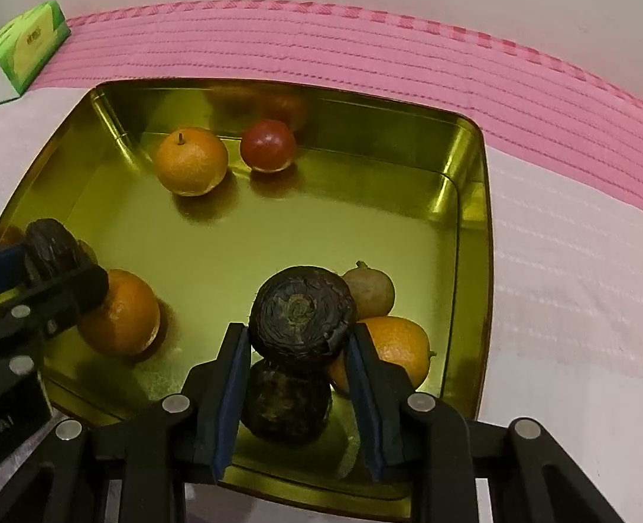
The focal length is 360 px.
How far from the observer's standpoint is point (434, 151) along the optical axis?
0.187 meters

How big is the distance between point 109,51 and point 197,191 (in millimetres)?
258

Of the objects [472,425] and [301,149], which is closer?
[472,425]

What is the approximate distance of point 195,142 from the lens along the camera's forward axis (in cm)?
17.7

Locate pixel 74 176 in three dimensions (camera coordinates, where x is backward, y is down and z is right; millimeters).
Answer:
(-192, -53, -158)

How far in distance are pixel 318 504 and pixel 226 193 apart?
165mm

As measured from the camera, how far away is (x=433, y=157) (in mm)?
191

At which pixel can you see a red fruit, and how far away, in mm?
[268, 145], 187 mm

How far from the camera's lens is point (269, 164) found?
19.3 cm

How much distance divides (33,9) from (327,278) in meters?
0.489

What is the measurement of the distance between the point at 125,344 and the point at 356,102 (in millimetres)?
159

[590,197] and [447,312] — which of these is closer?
[447,312]

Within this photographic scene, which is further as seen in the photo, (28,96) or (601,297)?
(28,96)

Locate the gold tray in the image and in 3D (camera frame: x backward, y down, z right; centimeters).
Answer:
[470,206], at (-16.4, -2.6, 7.1)

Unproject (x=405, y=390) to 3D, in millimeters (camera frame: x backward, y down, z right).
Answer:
(-86, 32, 21)

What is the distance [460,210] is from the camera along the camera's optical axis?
0.185 metres

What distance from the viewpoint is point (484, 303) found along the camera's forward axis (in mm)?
122

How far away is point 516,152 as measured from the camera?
0.710ft

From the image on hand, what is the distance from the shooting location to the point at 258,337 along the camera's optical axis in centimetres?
11.2
